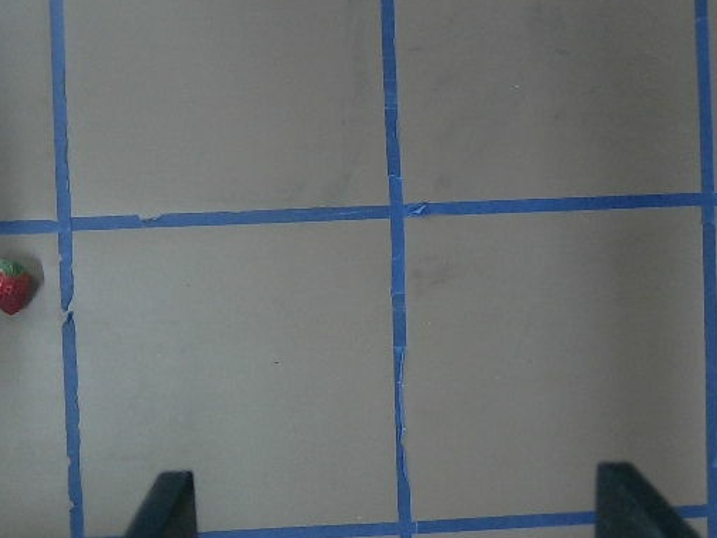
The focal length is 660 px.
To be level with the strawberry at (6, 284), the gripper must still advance 29.4 centimetres.
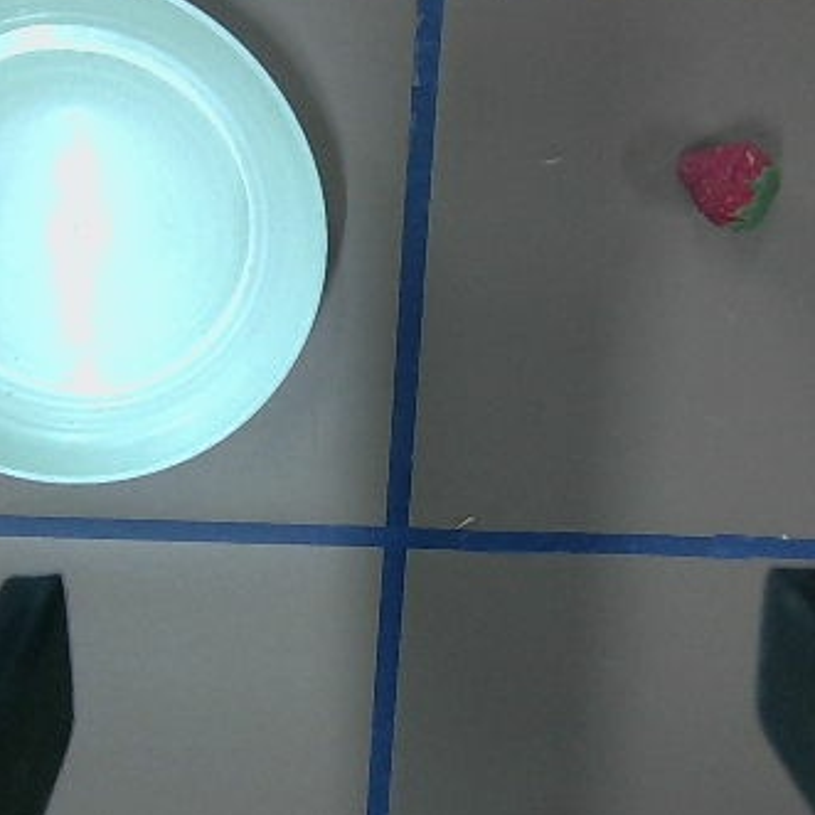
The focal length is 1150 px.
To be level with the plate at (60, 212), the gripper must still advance 29.3 centimetres.
